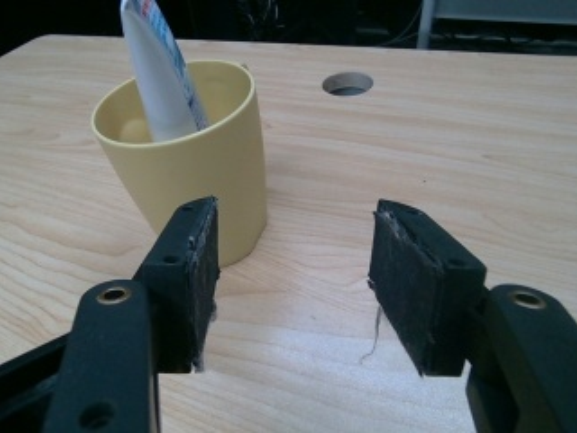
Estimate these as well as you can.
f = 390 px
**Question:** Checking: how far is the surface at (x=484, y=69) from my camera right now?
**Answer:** 15.1 in

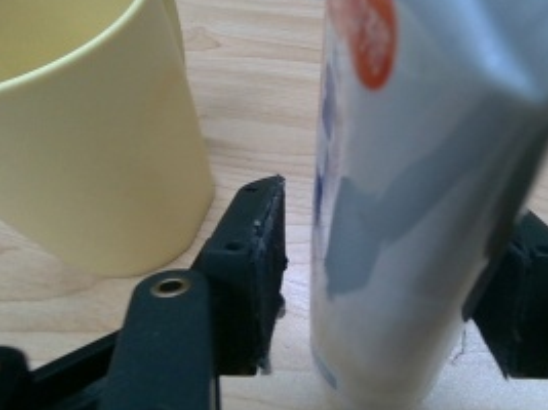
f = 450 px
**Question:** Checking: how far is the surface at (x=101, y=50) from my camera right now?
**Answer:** 4.6 in

